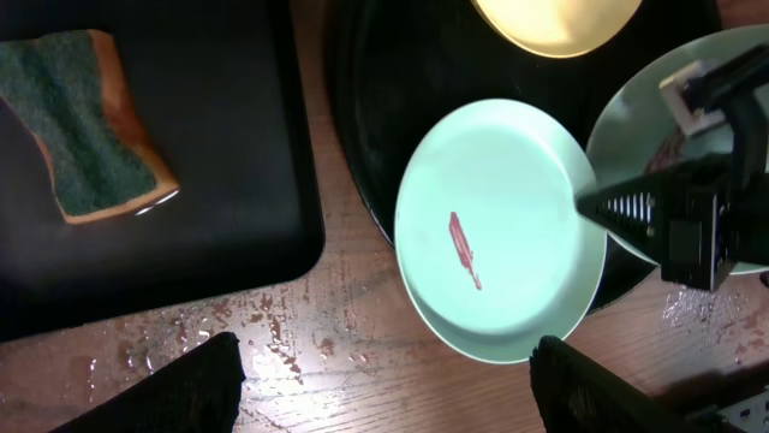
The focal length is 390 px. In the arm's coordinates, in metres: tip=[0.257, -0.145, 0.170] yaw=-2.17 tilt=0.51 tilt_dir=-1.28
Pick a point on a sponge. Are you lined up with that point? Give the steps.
Sponge: pixel (63, 78)
Going straight down, the gripper lands at: (297, 250)
Gap right in the image ≈ -0.116 m
Gap up in the image ≈ 0.094 m
Image right, in the arm's axes = (cos(yaw), sin(yaw)) = (cos(-2.17), sin(-2.17)) = (-0.564, -0.826)
Image up, in the arm's axes = (-sin(yaw), cos(yaw)) = (0.826, -0.564)
Move = gap right × image right + gap up × image up = -0.116 × (-0.564, -0.826) + 0.094 × (0.826, -0.564) = (0.143, 0.043) m
Target = tip + move = (0.257, -0.145) + (0.143, 0.043) = (0.400, -0.102) m
Length of the move = √(0.143² + 0.043²) = 0.149 m
Lined up (within 0.02 m)? 0.149 ≥ 0.02, so no
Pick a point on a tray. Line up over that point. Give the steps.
Tray: pixel (233, 238)
Going straight down, the gripper lands at: (297, 250)
Gap right in the image ≈ -0.039 m
Gap up in the image ≈ 0.008 m
Image right, in the arm's axes = (cos(yaw), sin(yaw)) = (cos(-2.17), sin(-2.17)) = (-0.564, -0.826)
Image up, in the arm's axes = (-sin(yaw), cos(yaw)) = (0.826, -0.564)
Move = gap right × image right + gap up × image up = -0.039 × (-0.564, -0.826) + 0.008 × (0.826, -0.564) = (0.029, 0.028) m
Target = tip + move = (0.257, -0.145) + (0.029, 0.028) = (0.286, -0.117) m
Length of the move = √(0.029² + 0.028²) = 0.040 m
Lined up before the move (within 0.02 m)? 0.040 ≥ 0.02, so no
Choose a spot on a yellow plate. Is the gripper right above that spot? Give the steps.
Yellow plate: pixel (556, 28)
Going straight down, the gripper lands at: (297, 250)
Gap right in the image ≈ 0.198 m
Gap up in the image ≈ 0.169 m
Image right, in the arm's axes = (cos(yaw), sin(yaw)) = (cos(-2.17), sin(-2.17)) = (-0.564, -0.826)
Image up, in the arm's axes = (-sin(yaw), cos(yaw)) = (0.826, -0.564)
Move = gap right × image right + gap up × image up = 0.198 × (-0.564, -0.826) + 0.169 × (0.826, -0.564) = (0.028, -0.259) m
Target = tip + move = (0.257, -0.145) + (0.028, -0.259) = (0.285, -0.404) m
Length of the move = √(0.028² + (-0.259)²) = 0.261 m
Lined up (within 0.02 m)? 0.261 ≥ 0.02, so no
